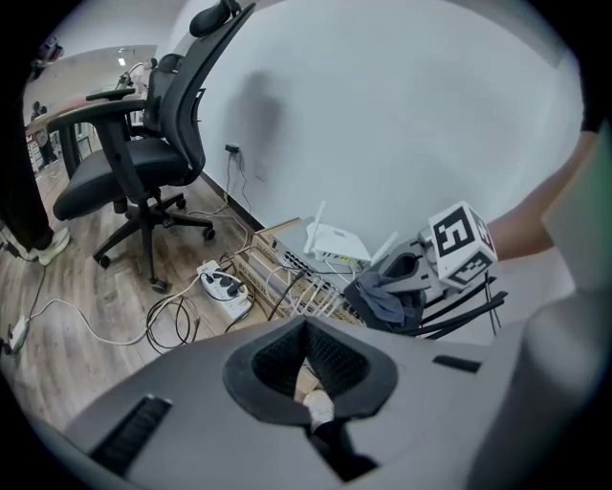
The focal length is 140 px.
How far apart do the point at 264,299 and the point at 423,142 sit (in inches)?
26.73

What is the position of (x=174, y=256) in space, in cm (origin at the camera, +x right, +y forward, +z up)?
(-64.4, 56.4, -6.1)

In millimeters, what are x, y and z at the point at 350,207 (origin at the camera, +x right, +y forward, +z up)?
(159, 492, 133)

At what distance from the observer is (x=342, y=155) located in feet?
1.417

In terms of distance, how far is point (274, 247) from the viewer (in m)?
0.369

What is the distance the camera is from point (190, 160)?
0.378 metres

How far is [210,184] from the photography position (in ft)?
3.378

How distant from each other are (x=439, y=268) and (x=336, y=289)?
0.211 m

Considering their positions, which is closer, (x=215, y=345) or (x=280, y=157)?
(x=215, y=345)

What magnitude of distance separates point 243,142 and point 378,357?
0.934 meters

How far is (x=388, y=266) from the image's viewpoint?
0.244m

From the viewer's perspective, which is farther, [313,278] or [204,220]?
[204,220]

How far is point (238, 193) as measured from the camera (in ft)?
2.770

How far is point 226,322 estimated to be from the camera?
1.524ft

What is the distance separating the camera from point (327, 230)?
398 millimetres

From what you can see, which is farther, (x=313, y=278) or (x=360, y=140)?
(x=360, y=140)

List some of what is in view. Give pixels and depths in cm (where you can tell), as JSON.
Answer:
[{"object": "office chair", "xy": [134, 163]}, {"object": "cloth", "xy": [383, 308], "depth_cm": 22.3}]

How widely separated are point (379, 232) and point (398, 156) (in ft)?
0.818
